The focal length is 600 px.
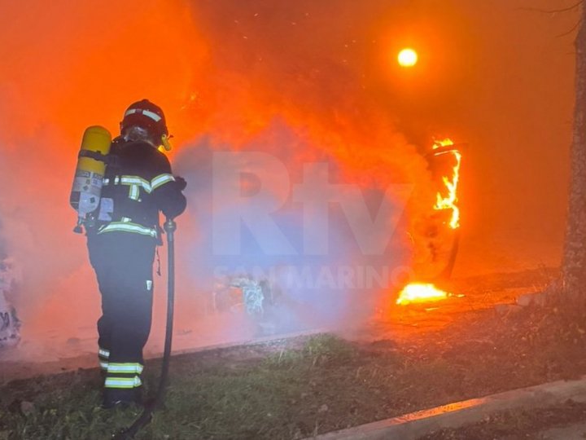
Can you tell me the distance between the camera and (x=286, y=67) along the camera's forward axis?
283 inches

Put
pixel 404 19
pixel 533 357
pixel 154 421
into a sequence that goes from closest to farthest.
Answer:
1. pixel 154 421
2. pixel 533 357
3. pixel 404 19

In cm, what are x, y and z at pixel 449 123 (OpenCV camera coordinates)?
(267, -164, 1007)

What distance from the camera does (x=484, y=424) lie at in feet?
13.6

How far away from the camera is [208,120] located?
6.87 m

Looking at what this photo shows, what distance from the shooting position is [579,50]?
5573 millimetres

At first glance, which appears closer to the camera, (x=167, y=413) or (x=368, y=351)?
(x=167, y=413)

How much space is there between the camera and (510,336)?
5367 mm

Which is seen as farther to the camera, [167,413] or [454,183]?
[454,183]

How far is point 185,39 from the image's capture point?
7.31 metres

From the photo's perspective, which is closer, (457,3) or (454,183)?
(454,183)

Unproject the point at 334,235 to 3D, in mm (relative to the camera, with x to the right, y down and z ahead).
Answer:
(492, 176, 6948)

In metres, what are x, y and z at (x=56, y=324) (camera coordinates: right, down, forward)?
(-2.30, 1.02, 5.90)

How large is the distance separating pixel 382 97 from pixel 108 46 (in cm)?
343

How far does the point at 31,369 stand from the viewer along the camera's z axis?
466 cm

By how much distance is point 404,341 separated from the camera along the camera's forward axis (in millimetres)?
5426

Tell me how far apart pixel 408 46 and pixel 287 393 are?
7.23 meters

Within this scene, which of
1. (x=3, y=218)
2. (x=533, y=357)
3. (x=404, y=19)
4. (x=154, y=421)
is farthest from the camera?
(x=404, y=19)

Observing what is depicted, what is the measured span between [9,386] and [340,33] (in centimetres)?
593

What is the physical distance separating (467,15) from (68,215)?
8.01 meters

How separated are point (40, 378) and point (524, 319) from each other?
4230 mm

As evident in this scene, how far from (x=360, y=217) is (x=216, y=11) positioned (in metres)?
3.08

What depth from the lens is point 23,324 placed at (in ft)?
18.9
